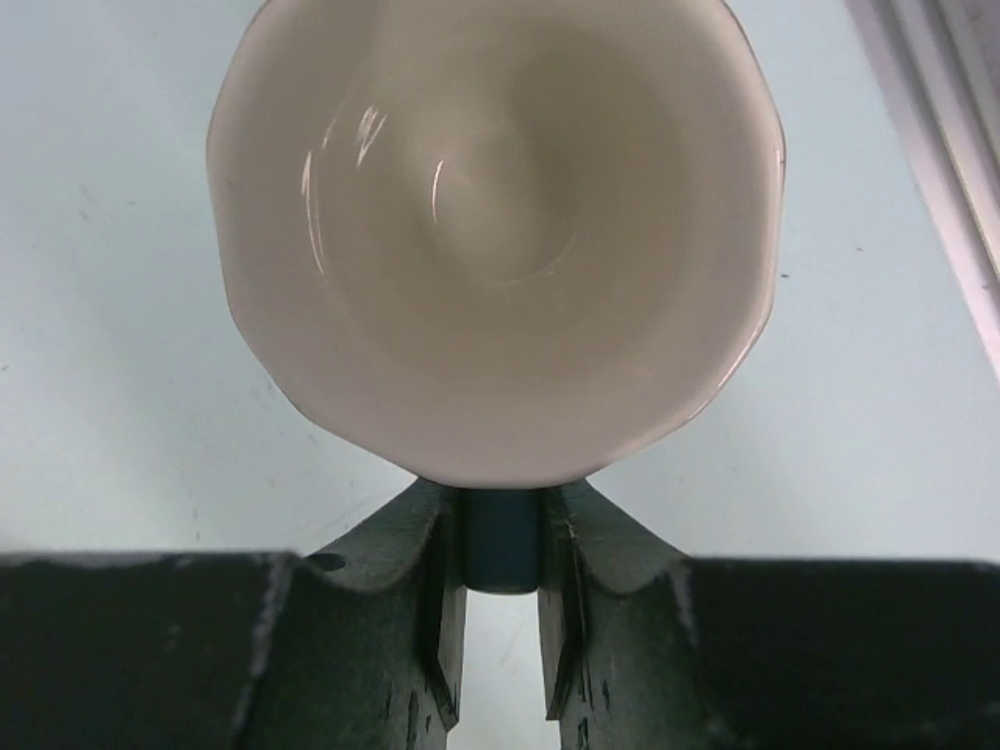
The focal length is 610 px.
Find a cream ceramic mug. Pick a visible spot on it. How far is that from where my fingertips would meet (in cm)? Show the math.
Where the fingertips would meet: pixel (502, 448), depth ≈ 14.9 cm
Cream ceramic mug: pixel (497, 211), depth ≈ 11.9 cm
Ahead = object depth − fingertip depth = 11.9 − 14.9 = -3.0 cm
Right of the fingertips ≈ -0.1 cm
Down from the fingertips ≈ -4.9 cm
Straight-line distance = √(ahead² + right² + down²) = √((-3.0)² + (-0.1)² + (-4.9)²) = 5.7 cm
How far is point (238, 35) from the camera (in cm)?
23.4
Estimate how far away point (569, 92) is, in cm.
10.3
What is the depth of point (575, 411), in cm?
10.0
